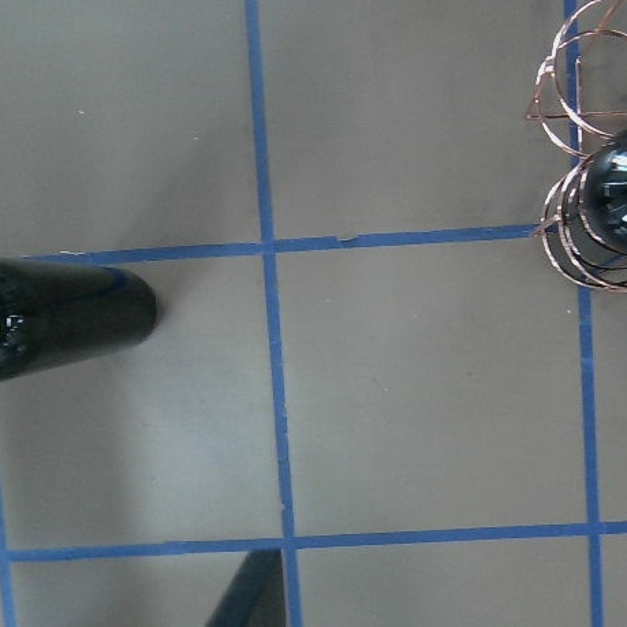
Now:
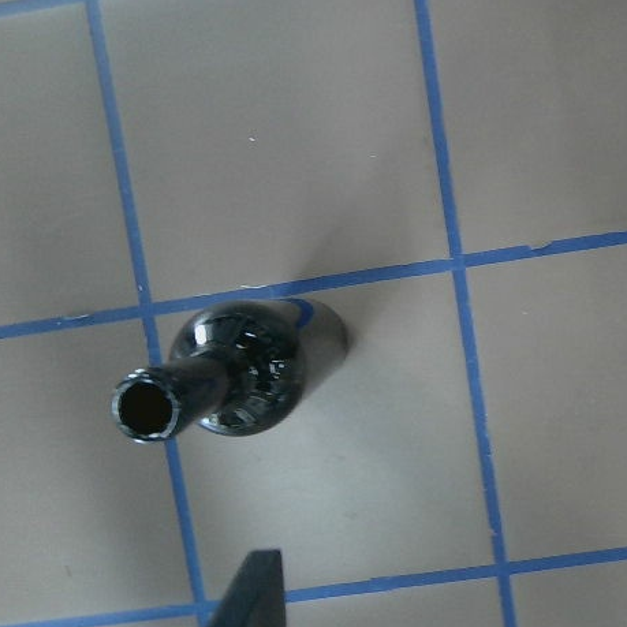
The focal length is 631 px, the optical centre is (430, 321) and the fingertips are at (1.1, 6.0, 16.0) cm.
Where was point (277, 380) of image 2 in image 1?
[14, 333]
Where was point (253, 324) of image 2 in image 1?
[1, 281]
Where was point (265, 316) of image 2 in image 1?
[16, 275]
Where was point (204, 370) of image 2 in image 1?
out of view
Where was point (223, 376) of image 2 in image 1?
out of view
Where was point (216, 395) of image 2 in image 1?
out of view
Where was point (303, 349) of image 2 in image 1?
[73, 311]
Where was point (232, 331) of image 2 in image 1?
out of view
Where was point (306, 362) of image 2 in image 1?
[58, 322]
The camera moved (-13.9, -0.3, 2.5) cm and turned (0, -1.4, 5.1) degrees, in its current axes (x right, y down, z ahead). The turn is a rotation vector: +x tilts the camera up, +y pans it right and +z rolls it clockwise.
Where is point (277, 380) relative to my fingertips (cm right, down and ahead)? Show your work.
Match in image 1: (14, 333)
Lens distortion: small
Without the rotation = (14, 333) rotated by (0, 1.4, -5.1) degrees = (38, 368)
Disparity in x = 38 − 277 = -239 px
Pixels from centre = 38 − 430 = -392 px
Depth = (focal length × move right − pixels from centre × move ahead) ÷ disparity = (631 × (-13.9) − (-392) × 2.5) ÷ (-239) = (-8770.9 − (-980)) ÷ (-239) = -7790.9 ÷ (-239) = 32.6 cm
Right of the camera = (x − centre x) × depth ÷ focal length = (277 − 430) × 32.6 ÷ 631 = -7.9 cm
Down from the camera = (y − centre y) × depth ÷ focal length = (380 − 321) × 32.6 ÷ 631 = 3.0 cm
Offset = (right, down, depth) − fingertips = (-7.9, 3.0, 32.6) − (1.1, 6.0, 16.0) = (-9.0, -3.0, 16.6) cm
Would the fingertips close on that exact spot? no
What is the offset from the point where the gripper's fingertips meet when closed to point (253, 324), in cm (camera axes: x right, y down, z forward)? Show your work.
Match in image 1: (1, 281)
Lens distortion: small
Without the rotation = (1, 281) rotated by (0, 1.4, -5.1) degrees = (21, 319)
Disparity in x = 21 − 253 = -232 px
Pixels from centre = 21 − 430 = -409 px
Depth = (focal length × move right − pixels from centre × move ahead) ÷ disparity = (631 × (-13.9) − (-409) × 2.5) ÷ (-232) = (-8770.9 − (-1022.5)) ÷ (-232) = -7748.4 ÷ (-232) = 33.4 cm
Right of the camera = (x − centre x) × depth ÷ focal length = (253 − 430) × 33.4 ÷ 631 = -9.4 cm
Down from the camera = (y − centre y) × depth ÷ focal length = (324 − 321) × 33.4 ÷ 631 = 0.2 cm
Offset = (right, down, depth) − fingertips = (-9.4, 0.2, 33.4) − (1.1, 6.0, 16.0) = (-10.5, -5.8, 17.4) cm
Would the fingertips close on that exact spot? no
